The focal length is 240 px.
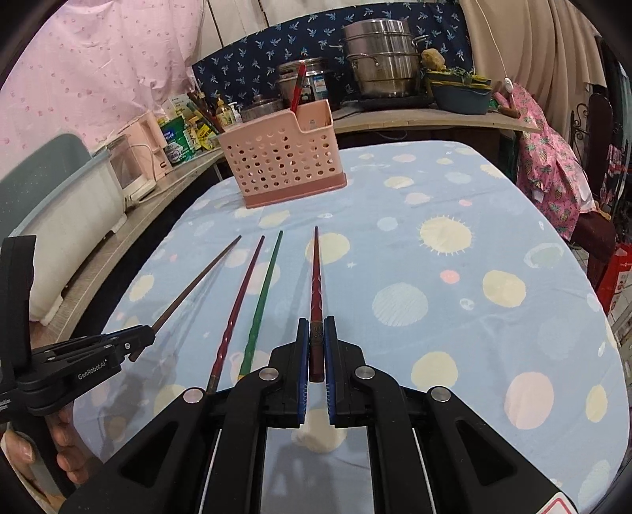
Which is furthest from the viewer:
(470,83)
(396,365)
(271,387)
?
(470,83)

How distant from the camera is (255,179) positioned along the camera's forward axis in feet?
1.26

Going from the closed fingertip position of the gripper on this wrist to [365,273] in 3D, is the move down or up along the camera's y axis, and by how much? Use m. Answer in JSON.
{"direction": "up", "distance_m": 0.029}

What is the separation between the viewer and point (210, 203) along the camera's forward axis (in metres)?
0.50

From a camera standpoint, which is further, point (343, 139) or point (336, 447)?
point (343, 139)

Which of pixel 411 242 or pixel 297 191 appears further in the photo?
pixel 297 191

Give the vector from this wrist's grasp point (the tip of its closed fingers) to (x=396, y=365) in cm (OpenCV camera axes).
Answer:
(5.7, 3.8, 3.5)

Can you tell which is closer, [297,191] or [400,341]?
[400,341]

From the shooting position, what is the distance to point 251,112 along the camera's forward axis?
0.81 m

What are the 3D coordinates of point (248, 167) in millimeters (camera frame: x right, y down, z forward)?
(-115, -163, 374)

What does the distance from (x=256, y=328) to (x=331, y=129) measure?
29.6 cm

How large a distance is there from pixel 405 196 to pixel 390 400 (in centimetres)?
31.2

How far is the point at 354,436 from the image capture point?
5.28 inches

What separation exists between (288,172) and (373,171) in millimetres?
154

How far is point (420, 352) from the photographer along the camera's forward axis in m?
0.17

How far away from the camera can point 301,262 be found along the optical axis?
276 mm

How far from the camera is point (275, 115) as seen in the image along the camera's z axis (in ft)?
1.01

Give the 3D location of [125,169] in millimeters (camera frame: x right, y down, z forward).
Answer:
(-649, -325, 588)

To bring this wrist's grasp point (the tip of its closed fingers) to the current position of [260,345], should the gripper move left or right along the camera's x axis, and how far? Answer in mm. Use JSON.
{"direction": "left", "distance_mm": 53}

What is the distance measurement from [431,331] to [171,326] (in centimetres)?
28.0

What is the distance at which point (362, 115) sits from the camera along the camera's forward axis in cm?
70.6

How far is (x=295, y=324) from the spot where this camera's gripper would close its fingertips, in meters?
0.09

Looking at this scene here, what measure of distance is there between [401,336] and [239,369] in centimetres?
13.9

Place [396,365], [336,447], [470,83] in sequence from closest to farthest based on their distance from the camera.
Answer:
[336,447], [396,365], [470,83]

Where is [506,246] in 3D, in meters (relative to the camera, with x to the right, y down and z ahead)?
(0.208, -0.021, 0.210)

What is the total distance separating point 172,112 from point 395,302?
1.30m

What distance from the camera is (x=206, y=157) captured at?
660 mm
